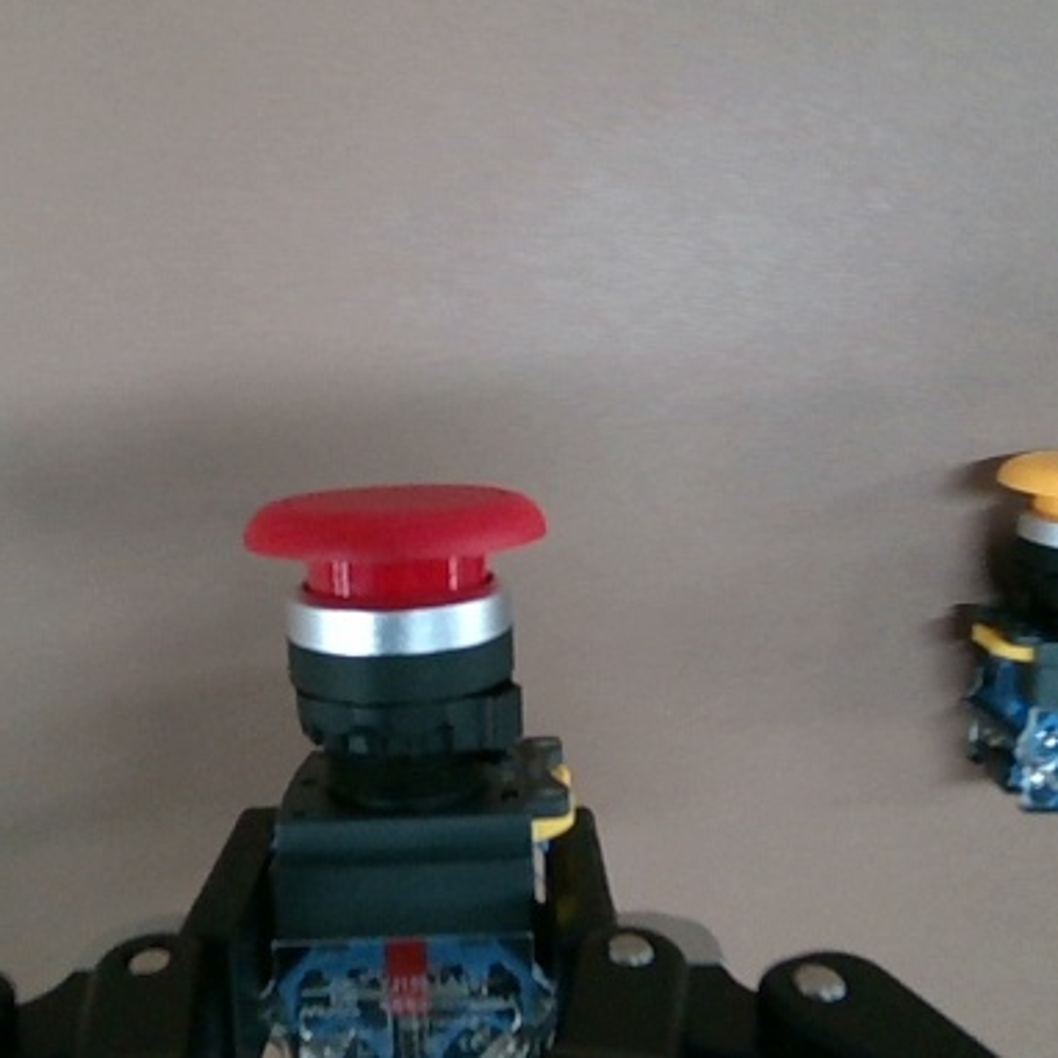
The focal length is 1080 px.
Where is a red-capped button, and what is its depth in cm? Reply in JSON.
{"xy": [389, 547], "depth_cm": 13.3}
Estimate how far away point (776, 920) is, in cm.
26.3
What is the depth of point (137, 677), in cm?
25.4
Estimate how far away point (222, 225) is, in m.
0.242
